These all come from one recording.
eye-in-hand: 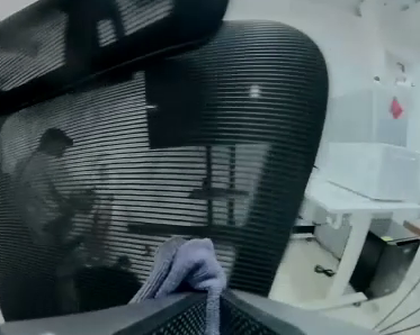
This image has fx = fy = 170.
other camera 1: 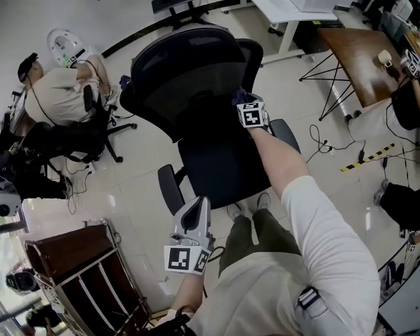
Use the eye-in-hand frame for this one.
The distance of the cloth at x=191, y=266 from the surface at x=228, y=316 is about 38 mm.
